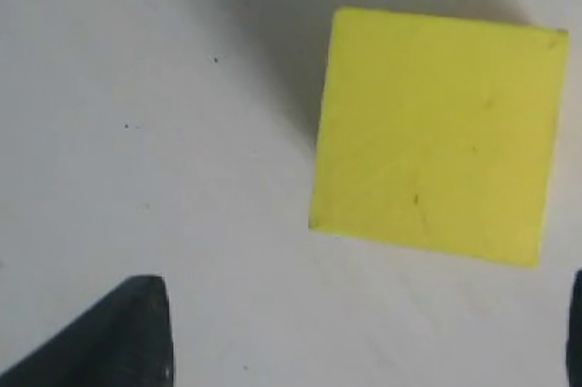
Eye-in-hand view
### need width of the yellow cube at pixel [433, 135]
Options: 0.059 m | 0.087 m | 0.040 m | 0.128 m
0.059 m

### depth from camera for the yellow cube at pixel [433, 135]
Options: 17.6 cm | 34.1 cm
17.6 cm

